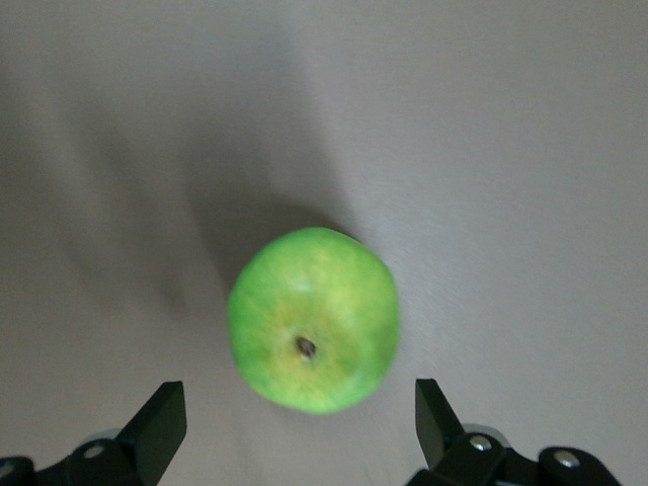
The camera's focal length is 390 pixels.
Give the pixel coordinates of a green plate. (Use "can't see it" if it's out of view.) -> can't see it
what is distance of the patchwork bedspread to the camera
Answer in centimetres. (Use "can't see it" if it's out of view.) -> can't see it
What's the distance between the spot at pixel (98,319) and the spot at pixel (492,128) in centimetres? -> Looks like 23.7 cm.
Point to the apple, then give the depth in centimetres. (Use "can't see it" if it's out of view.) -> (315,319), 14.4 cm
